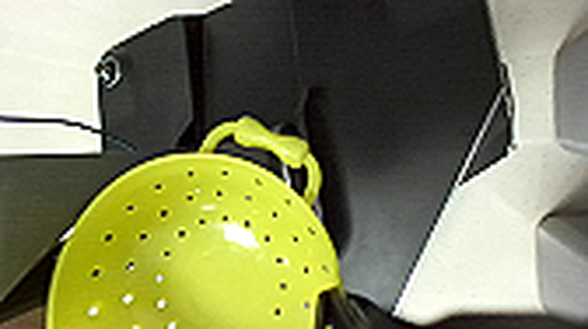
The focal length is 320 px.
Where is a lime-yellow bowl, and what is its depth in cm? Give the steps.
Location: (194, 253)
Edges: (78, 222), (320, 222)
Apparent size = 320 − 78 = 242 px
Actual size ≈ 11.9 cm
Depth = focal length × actual size / apparent size = 320 × 11.9 / 242 = 15.7 cm
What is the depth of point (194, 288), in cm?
15.7
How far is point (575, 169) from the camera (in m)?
0.552
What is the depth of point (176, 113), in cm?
51.8
